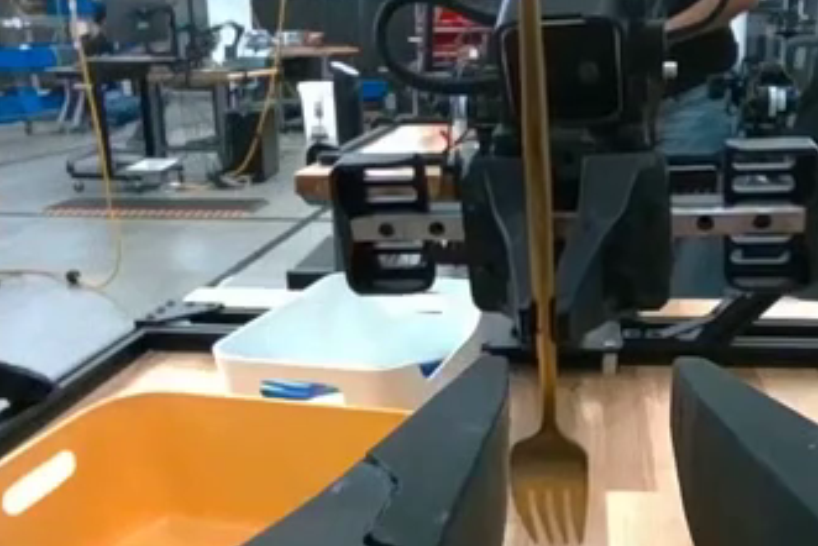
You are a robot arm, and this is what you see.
**Question:** Does the ray from the fingers go within 4 cm of the gold fork at (542, 250)?
**Answer:** Yes.

**Question:** How much reach is still needed along the approach axis to get level with the gold fork at (542, 250) (cm)?
**Answer:** The forward offset of the gold fork at (542, 250) from the gripper's fingertips along the gripper's axis is 12.1 cm.

